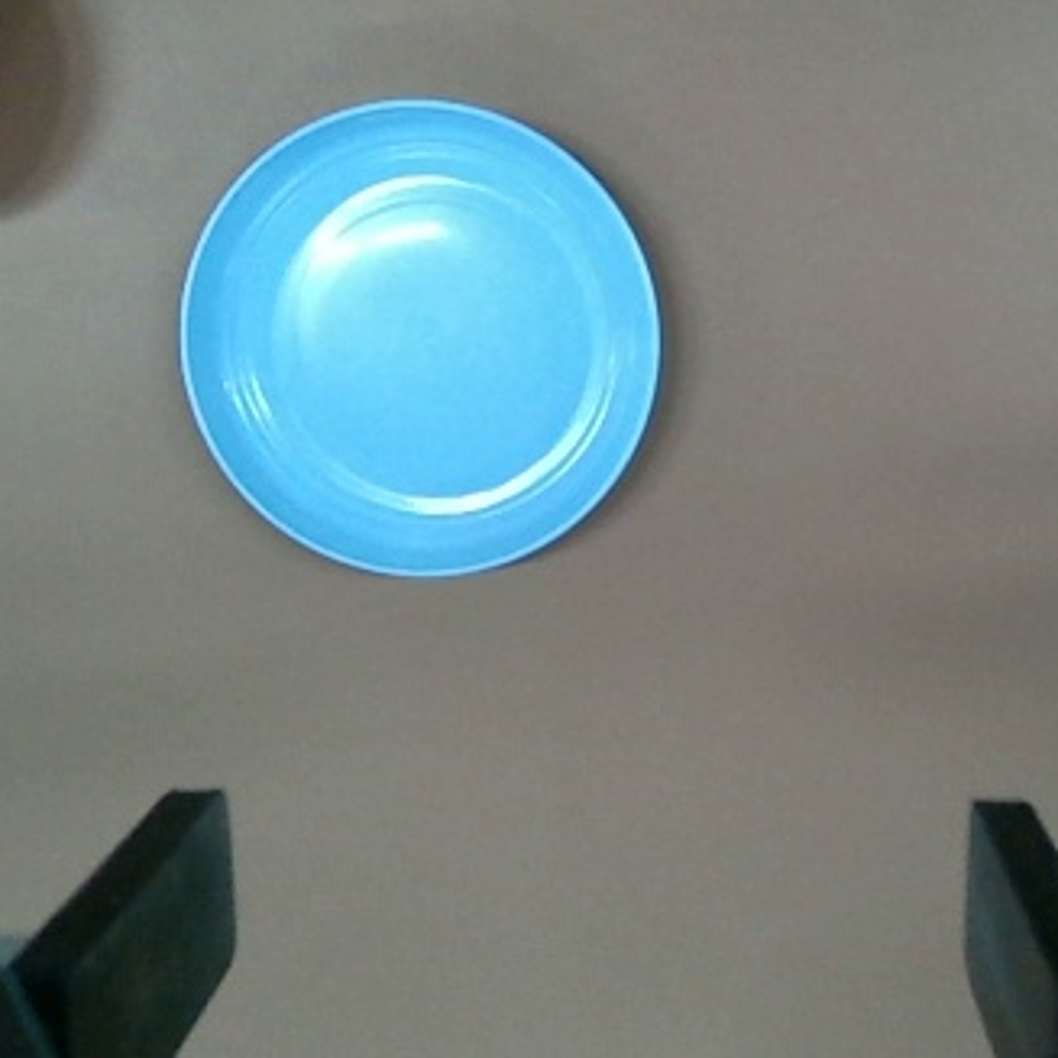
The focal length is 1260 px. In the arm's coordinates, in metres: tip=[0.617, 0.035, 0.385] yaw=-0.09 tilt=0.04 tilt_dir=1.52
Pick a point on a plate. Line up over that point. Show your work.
Plate: pixel (418, 334)
Spot straight below the gripper: (663, 443)
Offset right in the image ≈ -0.105 m
Offset up in the image ≈ 0.050 m
Image right, in the arm's axes = (cos(yaw), sin(yaw)) = (cos(-0.09), sin(-0.09)) = (0.996, -0.090)
Image up, in the arm's axes = (-sin(yaw), cos(yaw)) = (0.090, 0.996)
Move = offset right × image right + offset up × image up = -0.105 × (0.996, -0.090) + 0.050 × (0.090, 0.996) = (-0.100, 0.059) m
Goal = tip + move = (0.617, 0.035) + (-0.100, 0.059) = (0.517, 0.094) m
Length of the move = √((-0.100)² + 0.059²) = 0.116 m
Lined up before the move (within 0.02 m)? 0.116 ≥ 0.02, so no
